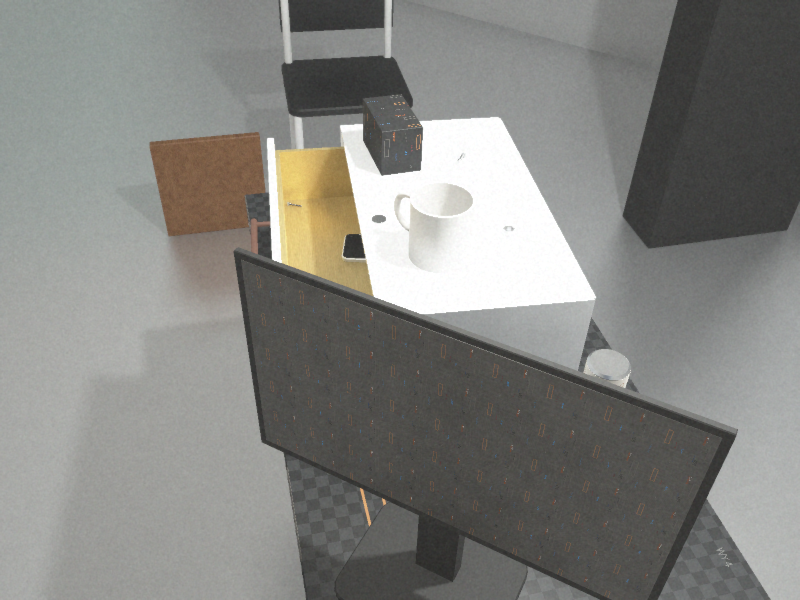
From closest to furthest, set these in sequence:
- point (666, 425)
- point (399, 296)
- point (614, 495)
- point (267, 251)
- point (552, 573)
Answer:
1. point (666, 425)
2. point (614, 495)
3. point (552, 573)
4. point (399, 296)
5. point (267, 251)

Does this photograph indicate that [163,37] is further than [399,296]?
Yes

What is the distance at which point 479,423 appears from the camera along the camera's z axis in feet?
2.543

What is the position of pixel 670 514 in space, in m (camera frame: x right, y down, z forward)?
(0.254, 0.202, 0.720)

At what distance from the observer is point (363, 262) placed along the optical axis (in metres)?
1.285

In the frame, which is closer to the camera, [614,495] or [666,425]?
[666,425]

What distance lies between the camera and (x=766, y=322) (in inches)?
99.76

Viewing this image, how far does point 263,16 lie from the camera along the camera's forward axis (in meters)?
4.480

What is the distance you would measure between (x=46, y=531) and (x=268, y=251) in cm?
95.8

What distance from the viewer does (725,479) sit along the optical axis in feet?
6.721

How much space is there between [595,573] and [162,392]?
1.674 metres

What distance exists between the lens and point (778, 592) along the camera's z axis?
1805mm

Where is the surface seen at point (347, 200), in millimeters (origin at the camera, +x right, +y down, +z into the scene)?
(-98, -185, 1428)

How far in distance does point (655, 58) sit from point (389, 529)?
3.652m

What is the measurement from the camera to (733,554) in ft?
3.456

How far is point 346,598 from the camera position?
38.63 inches

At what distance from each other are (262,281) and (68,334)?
1.842 m
